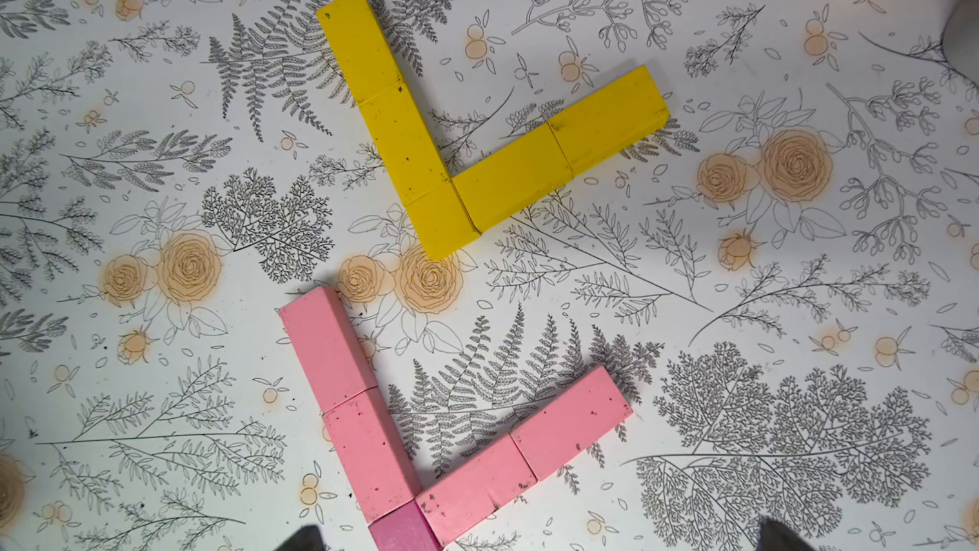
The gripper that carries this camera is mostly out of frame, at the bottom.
How far in the gripper's pointing direction does the light pink brick located at (313, 317) lie beyond the fingertips (millimeters)? Answer: 150mm along the approach axis.
How should I move, left or right, to get my gripper in line with the light pink brick located at (313, 317)? Answer: Hmm, left.
